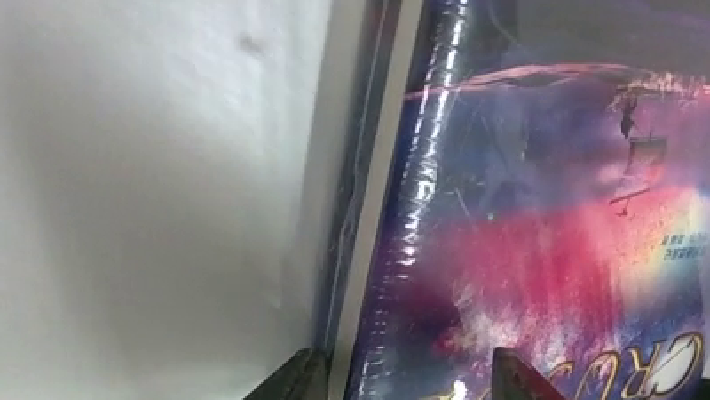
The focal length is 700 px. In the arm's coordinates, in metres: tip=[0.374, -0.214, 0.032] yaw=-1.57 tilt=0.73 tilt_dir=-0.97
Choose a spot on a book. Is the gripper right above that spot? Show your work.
Book: pixel (632, 24)
Spot straight below the gripper: (407, 367)
Gap right in the image ≈ 0.055 m
Gap up in the image ≈ 0.065 m
Image right, in the arm's axes = (cos(yaw), sin(yaw)) = (cos(-1.57), sin(-1.57)) = (0.001, -1.000)
Image up, in the arm's axes = (-sin(yaw), cos(yaw)) = (1.000, 0.001)
Move = gap right × image right + gap up × image up = 0.055 × (0.001, -1.000) + 0.065 × (1.000, 0.001) = (0.065, -0.055) m
New position = tip + move = (0.374, -0.214) + (0.065, -0.055) = (0.439, -0.269) m
Length of the move = √(0.065² + (-0.055)²) = 0.085 m
Lined up (within 0.02 m)? 0.085 ≥ 0.02, so no
